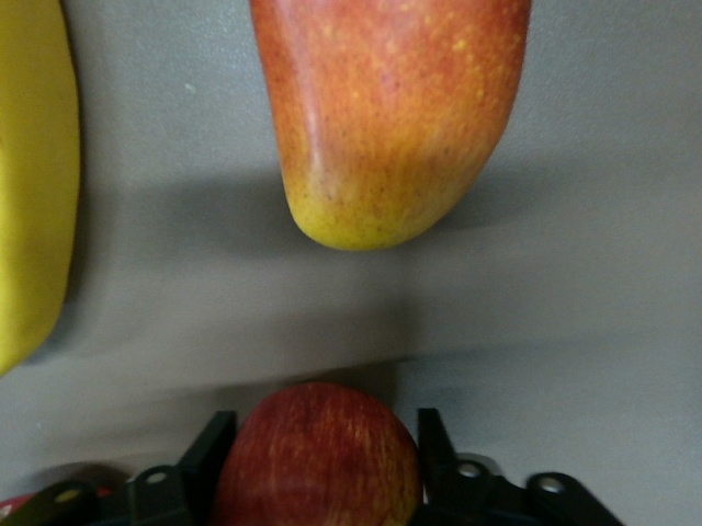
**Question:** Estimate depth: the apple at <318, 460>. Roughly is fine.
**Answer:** Roughly 115 millimeters from the viewpoint.

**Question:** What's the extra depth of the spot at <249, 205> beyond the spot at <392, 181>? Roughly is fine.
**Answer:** Close to 48 millimeters.

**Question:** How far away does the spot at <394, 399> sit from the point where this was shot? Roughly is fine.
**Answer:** Roughly 167 millimeters.

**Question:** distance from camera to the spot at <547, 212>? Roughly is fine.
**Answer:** It's roughly 143 millimeters from the lens.

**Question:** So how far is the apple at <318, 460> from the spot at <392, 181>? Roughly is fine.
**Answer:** Estimated: 77 millimeters.

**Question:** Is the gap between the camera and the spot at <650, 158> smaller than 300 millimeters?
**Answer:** Yes.

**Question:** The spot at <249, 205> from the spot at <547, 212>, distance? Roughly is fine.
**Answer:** They're about 100 millimeters apart.

